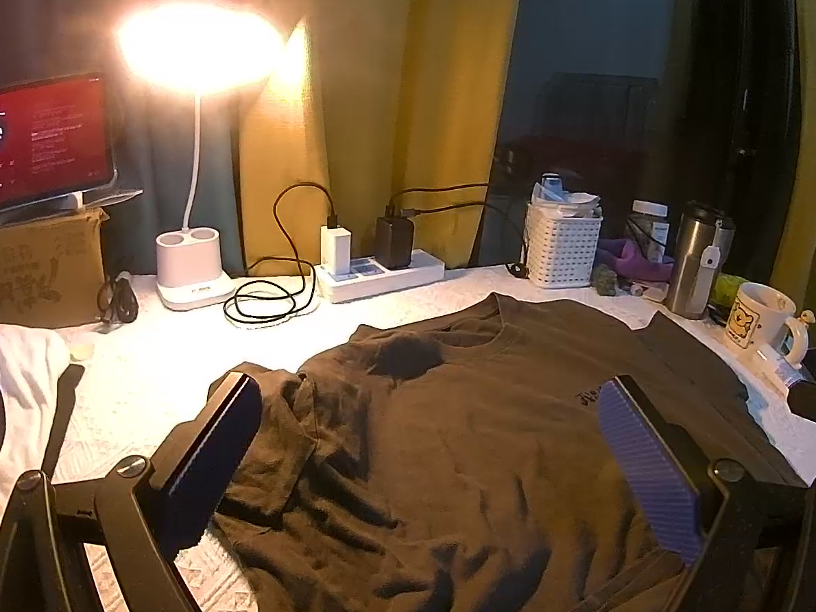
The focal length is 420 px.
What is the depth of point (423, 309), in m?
0.536
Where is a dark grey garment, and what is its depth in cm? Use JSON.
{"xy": [428, 499], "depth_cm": 25.7}
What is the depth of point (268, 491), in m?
0.227
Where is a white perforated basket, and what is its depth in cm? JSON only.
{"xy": [561, 242], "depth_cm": 59.3}
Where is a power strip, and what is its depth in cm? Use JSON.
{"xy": [367, 279], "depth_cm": 54.8}
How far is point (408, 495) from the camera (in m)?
0.259
